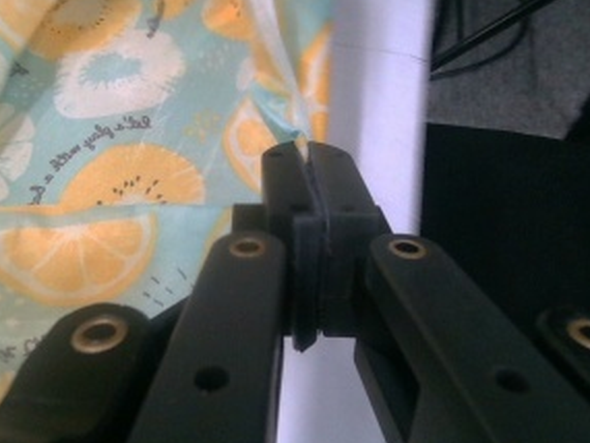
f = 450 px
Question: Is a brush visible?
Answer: No.

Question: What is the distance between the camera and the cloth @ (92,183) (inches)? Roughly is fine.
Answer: 5 inches.

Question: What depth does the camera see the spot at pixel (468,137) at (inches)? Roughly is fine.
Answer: 12 inches.

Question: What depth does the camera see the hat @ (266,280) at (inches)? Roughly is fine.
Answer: Not in this picture.

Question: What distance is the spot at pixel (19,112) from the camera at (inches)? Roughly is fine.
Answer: 6 inches.

